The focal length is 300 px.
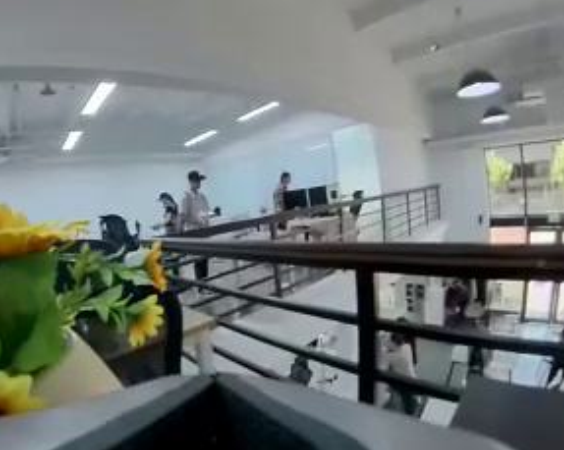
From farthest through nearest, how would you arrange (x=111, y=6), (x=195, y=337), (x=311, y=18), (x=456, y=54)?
(x=456, y=54)
(x=311, y=18)
(x=111, y=6)
(x=195, y=337)

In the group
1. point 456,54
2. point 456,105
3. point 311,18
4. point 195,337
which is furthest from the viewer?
point 456,105

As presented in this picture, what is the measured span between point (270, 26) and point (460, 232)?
6030 mm

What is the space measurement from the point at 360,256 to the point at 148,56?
197.7 centimetres

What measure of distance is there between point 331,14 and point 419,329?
437.4cm

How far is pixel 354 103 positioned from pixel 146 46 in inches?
123.36

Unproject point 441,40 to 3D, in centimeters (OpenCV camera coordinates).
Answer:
(282.8, -307.3, 452.4)

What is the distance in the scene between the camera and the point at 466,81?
324.6cm

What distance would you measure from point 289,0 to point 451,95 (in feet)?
15.161

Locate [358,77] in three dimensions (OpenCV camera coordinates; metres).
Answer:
(1.207, -2.182, 4.279)

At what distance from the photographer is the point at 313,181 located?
5.641 metres

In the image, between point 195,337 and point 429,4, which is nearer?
point 195,337

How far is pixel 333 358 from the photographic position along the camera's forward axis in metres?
1.050

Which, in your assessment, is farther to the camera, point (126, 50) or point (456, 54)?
point (456, 54)

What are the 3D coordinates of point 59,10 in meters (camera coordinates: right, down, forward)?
(-1.322, -1.386, 1.297)

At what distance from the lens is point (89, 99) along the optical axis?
10.697ft

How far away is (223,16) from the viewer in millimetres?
2363

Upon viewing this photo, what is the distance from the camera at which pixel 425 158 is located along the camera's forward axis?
21.907ft

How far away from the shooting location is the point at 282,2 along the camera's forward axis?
3007mm

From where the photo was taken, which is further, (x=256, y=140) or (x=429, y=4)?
(x=256, y=140)

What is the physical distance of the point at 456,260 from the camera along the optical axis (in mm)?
687

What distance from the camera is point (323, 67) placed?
358.7 centimetres

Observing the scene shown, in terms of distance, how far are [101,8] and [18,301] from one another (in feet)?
7.587
